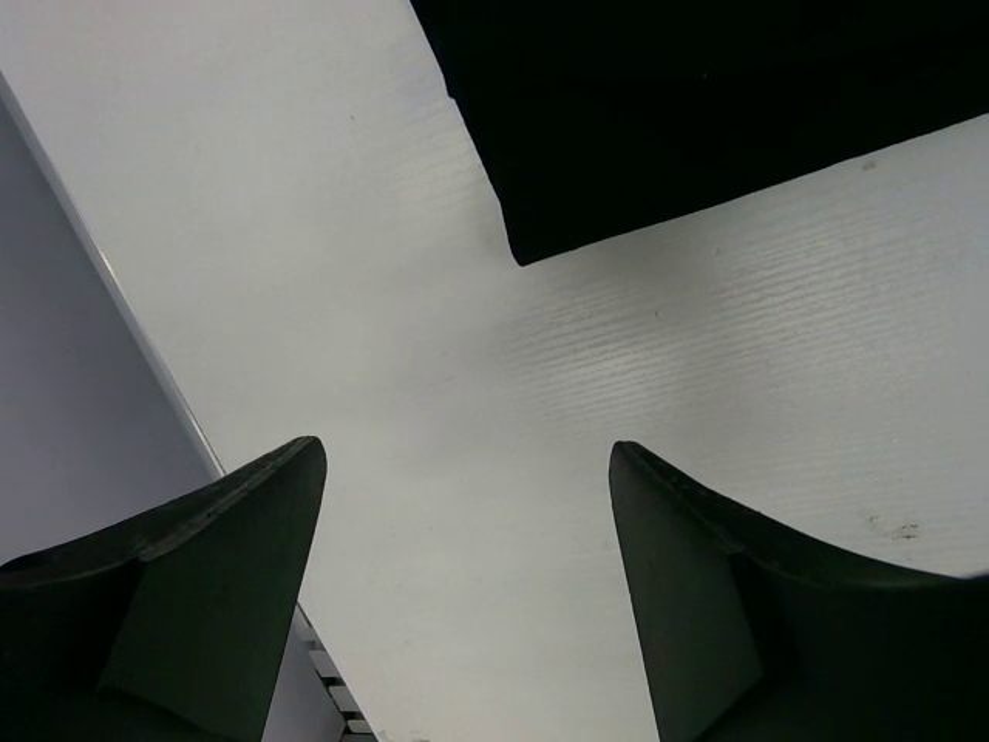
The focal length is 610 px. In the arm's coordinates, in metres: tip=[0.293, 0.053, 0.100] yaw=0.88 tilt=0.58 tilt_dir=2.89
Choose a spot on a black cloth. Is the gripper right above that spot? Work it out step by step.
Black cloth: pixel (620, 116)
Going straight down, the gripper lands at: (536, 346)
Offset right in the picture ≈ 0.025 m
Offset up in the picture ≈ 0.079 m
Picture right, in the arm's axes = (cos(yaw), sin(yaw)) = (cos(0.88), sin(0.88)) = (0.637, 0.771)
Picture up, in the arm's axes = (-sin(yaw), cos(yaw)) = (-0.771, 0.637)
Move = offset right · picture right + offset up · picture up = 0.025 · (0.637, 0.771) + 0.079 · (-0.771, 0.637) = (-0.045, 0.070) m
Goal = tip + move = (0.293, 0.053) + (-0.045, 0.070) = (0.248, 0.123) m
Distance to move = √((-0.045)² + 0.070²) = 0.083 m
Lined up (within 0.02 m)? 0.083 ≥ 0.02, so no
